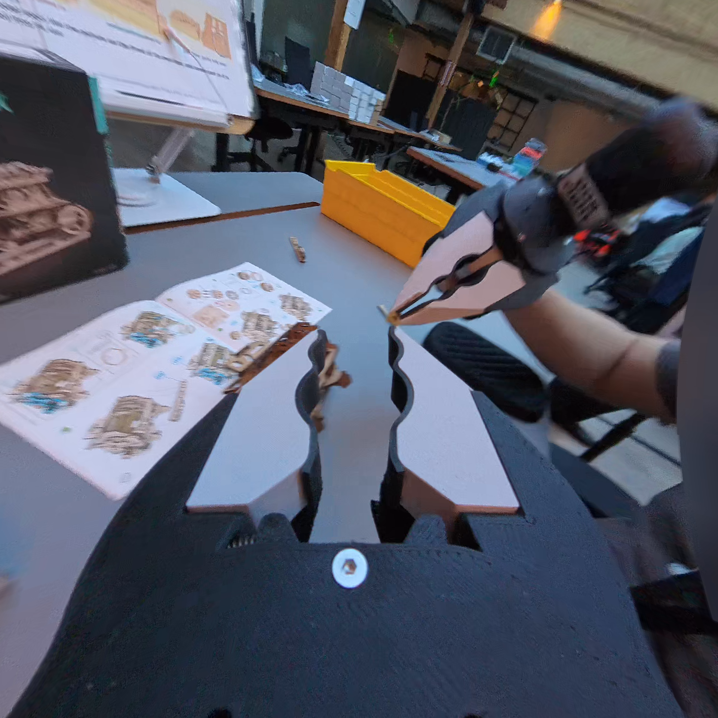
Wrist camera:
Looking through the camera, the spot at pixel 679,145 is about 15cm away.
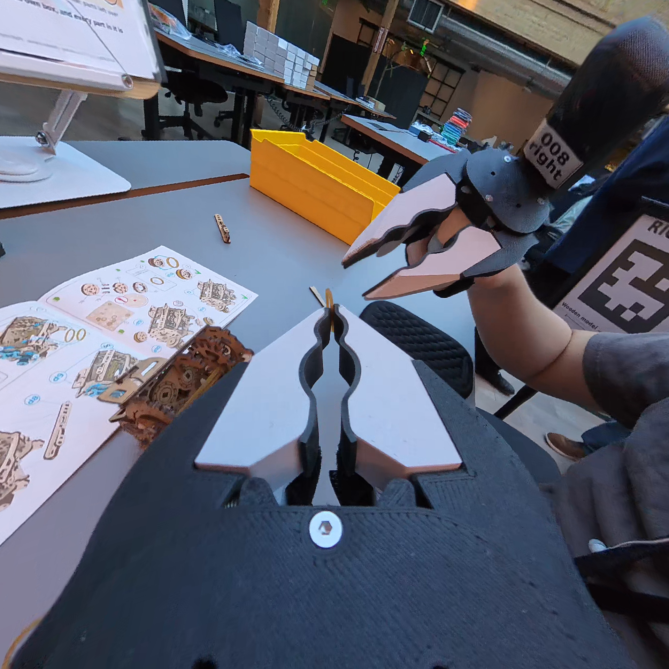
Looking through the camera, the spot at pixel 195,301 is about 32cm away.
